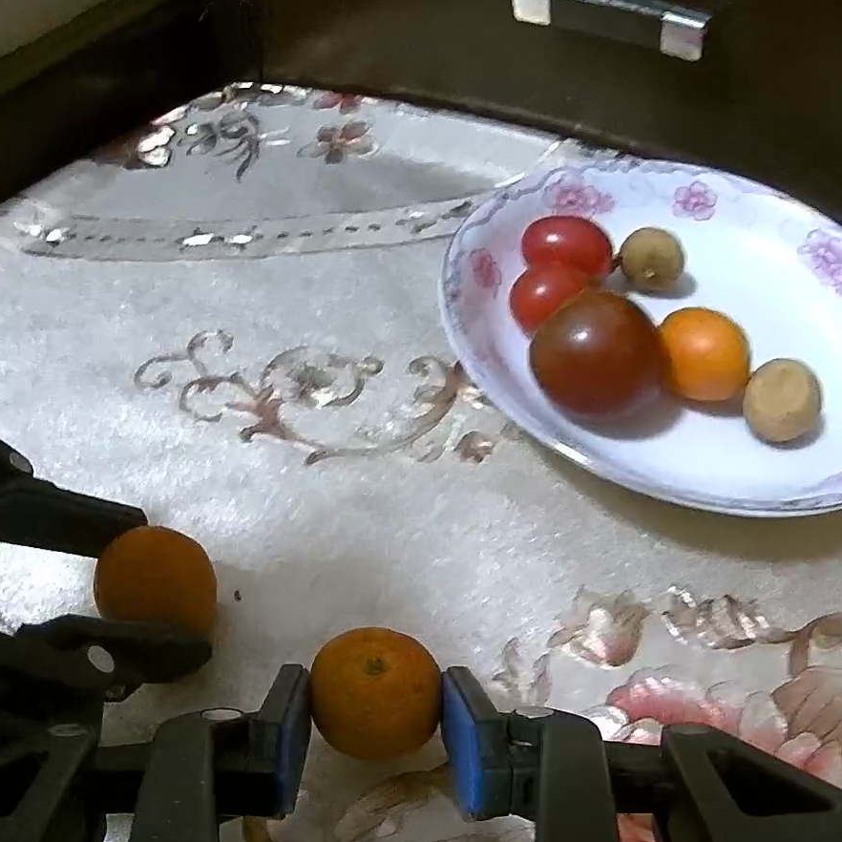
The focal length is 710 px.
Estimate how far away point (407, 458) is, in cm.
22.8
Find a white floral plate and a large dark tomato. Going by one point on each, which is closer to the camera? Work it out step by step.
White floral plate: pixel (808, 293), depth ~ 23.6 cm
Large dark tomato: pixel (596, 357), depth ~ 19.4 cm
Depths: 19.4 < 23.6
Closer to the camera: large dark tomato
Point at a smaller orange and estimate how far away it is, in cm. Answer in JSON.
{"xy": [707, 345], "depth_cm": 20.0}
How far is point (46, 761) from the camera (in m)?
0.076
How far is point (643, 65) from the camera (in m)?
0.266
